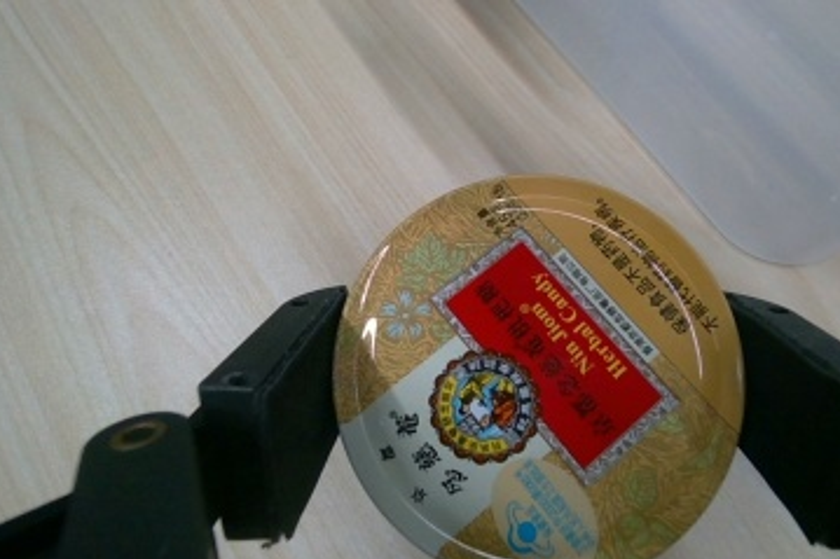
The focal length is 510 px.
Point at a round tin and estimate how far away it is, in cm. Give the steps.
Pixel: (539, 394)
Edges: (335, 367), (740, 367)
Size in the image = 740 - 335 = 405 px
Physical size ≈ 6.5 cm
Depth = focal length × physical size / size in the image = 510 × 6.5 / 405 = 8.2 cm
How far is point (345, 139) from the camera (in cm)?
17.7
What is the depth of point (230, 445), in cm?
6.4
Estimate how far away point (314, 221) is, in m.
0.169
